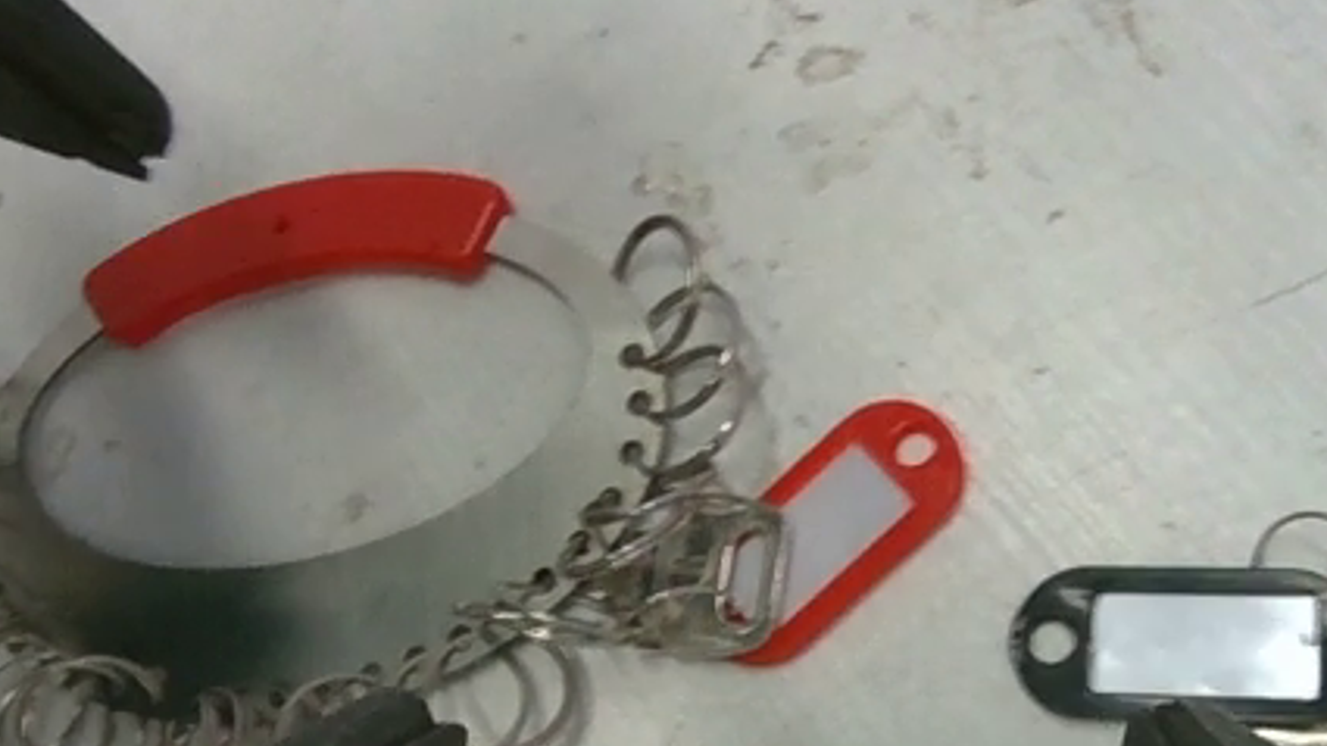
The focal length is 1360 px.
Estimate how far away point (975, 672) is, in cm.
19.7
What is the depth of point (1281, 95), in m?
0.204
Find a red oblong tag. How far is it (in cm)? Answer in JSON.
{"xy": [872, 491], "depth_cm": 20.6}
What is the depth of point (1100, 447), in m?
0.199
